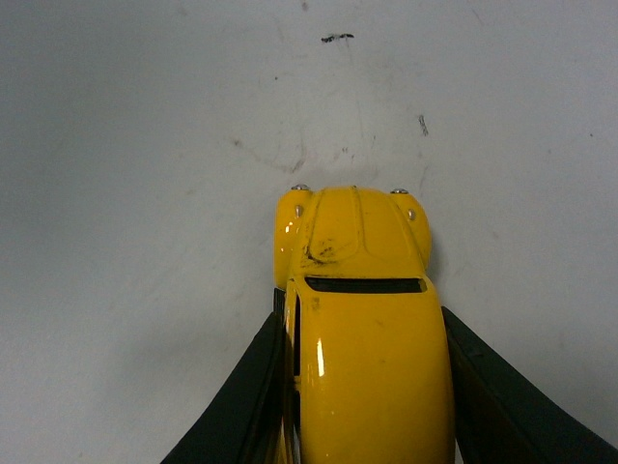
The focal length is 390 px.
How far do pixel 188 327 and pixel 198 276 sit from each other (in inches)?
0.64

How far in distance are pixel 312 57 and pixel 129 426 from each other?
149 millimetres

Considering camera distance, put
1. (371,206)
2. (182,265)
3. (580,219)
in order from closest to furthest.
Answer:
(371,206) < (182,265) < (580,219)

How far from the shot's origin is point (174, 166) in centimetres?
13.8

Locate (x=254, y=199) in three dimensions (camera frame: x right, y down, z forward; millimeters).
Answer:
(-19, -13, 137)

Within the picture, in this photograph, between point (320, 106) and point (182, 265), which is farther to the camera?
point (320, 106)

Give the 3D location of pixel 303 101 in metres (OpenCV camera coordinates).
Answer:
(-0.002, -0.054, 0.153)

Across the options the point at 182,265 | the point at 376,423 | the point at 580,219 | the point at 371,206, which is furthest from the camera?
the point at 580,219

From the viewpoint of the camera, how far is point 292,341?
87mm

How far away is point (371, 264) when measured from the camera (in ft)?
0.310

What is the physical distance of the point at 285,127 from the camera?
0.486 feet

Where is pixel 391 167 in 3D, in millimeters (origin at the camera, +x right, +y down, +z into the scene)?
(31, -26, 147)

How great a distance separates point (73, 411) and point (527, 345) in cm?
14.4

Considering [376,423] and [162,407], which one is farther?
[162,407]

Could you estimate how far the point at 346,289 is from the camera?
89 mm

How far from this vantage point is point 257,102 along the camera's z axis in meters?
0.150

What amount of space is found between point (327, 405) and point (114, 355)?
0.074 meters

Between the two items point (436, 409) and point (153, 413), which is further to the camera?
point (153, 413)

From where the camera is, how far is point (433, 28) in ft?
0.569

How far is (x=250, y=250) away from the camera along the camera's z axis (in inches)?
5.11

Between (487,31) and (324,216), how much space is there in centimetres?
14.0

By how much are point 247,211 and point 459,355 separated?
0.271 ft

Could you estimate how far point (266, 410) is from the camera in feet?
0.235
